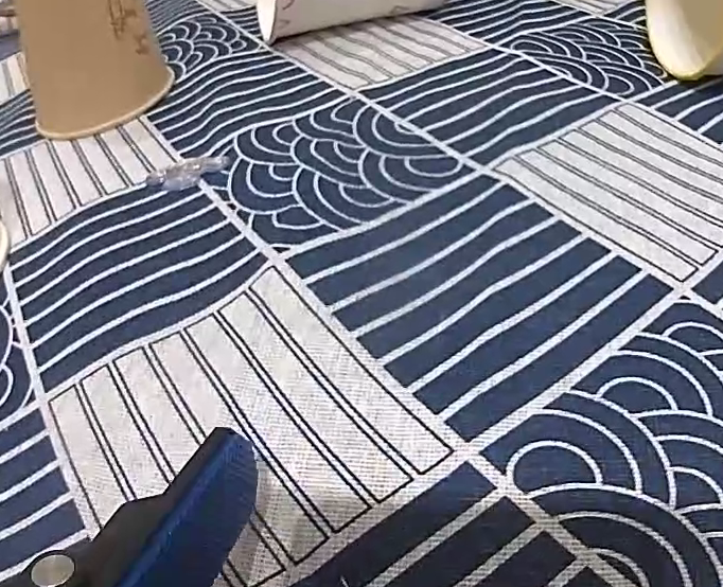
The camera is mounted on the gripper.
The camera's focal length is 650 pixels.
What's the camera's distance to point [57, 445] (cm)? approximately 14.3 cm
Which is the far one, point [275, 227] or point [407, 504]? point [275, 227]
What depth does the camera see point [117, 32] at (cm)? approximately 24.3 cm
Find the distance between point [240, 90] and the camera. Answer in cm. approximately 26.4 cm
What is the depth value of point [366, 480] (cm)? approximately 12.8 cm
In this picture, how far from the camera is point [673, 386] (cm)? approximately 13.3 cm
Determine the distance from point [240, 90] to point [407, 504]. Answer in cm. approximately 19.8 cm
